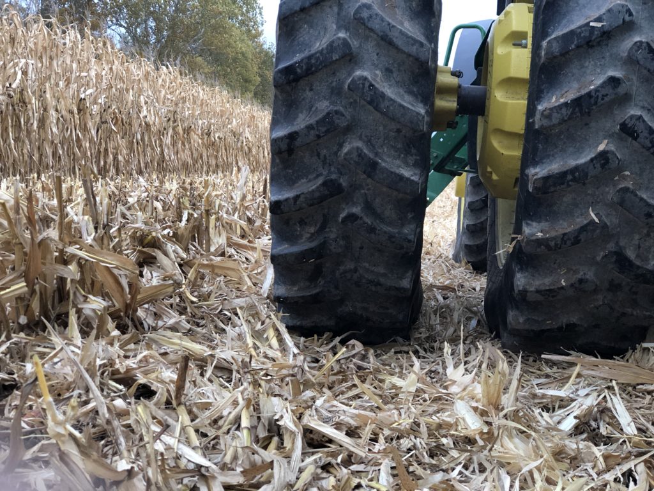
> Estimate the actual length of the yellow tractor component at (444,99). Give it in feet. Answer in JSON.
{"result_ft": 0.6}
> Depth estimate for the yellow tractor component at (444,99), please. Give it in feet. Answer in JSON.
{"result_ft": 9.2}
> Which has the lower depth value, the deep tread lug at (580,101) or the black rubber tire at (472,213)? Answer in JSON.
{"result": "deep tread lug"}
